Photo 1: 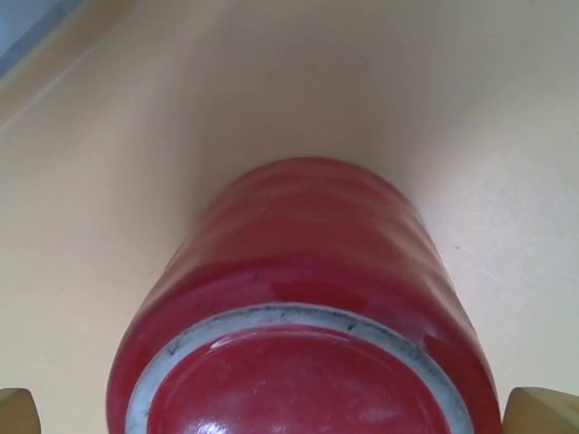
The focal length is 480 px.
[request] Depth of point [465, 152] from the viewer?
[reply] 15.5 centimetres
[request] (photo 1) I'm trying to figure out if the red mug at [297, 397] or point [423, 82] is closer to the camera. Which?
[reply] the red mug at [297, 397]
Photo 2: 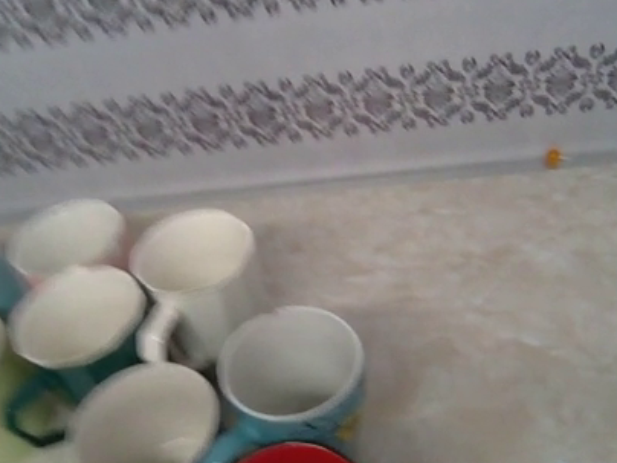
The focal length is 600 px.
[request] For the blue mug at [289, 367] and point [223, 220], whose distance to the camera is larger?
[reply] point [223, 220]
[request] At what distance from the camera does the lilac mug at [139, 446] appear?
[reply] 38.7 centimetres
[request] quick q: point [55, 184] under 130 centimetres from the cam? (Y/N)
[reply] Y
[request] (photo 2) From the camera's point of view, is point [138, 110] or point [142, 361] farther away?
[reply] point [138, 110]
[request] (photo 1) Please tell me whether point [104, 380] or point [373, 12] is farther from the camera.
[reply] point [104, 380]
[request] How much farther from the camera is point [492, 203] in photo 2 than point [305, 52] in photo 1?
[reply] 43.1 centimetres
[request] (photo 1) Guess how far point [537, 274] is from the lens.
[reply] 16.6 centimetres
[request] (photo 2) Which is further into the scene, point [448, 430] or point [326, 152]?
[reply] point [326, 152]
